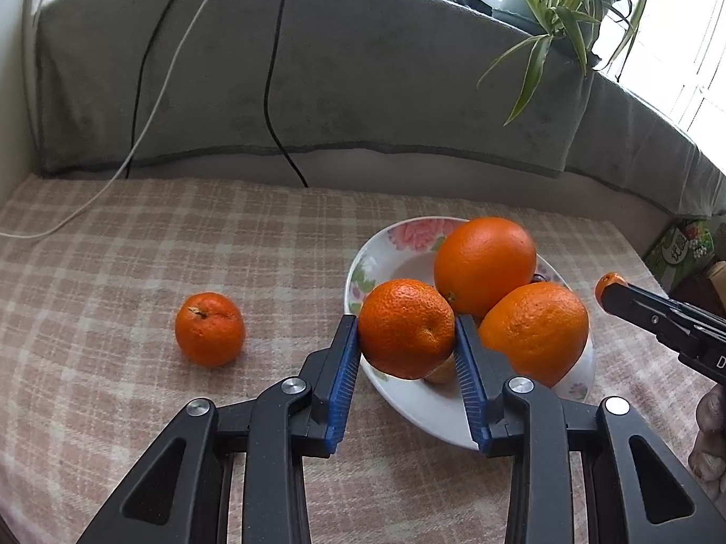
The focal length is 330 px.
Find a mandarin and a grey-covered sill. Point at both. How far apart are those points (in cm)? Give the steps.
Mandarin: pixel (406, 329), depth ≈ 10.2 cm
Grey-covered sill: pixel (334, 74), depth ≈ 26.2 cm
Gap in the image plane ≈ 19.0 cm
Depth gap = 26.2 - 10.2 = 16.0 cm
Total distance = sqrt(gap in the image plane^2 + depth gap^2) = sqrt(19.0^2 + 16.0^2) = 24.8 cm
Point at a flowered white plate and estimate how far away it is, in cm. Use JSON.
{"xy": [379, 254], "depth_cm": 21.6}
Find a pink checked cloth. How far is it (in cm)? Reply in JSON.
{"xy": [149, 248], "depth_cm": 18.8}
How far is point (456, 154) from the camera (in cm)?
35.1
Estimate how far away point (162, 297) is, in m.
0.168
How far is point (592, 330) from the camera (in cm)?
25.8
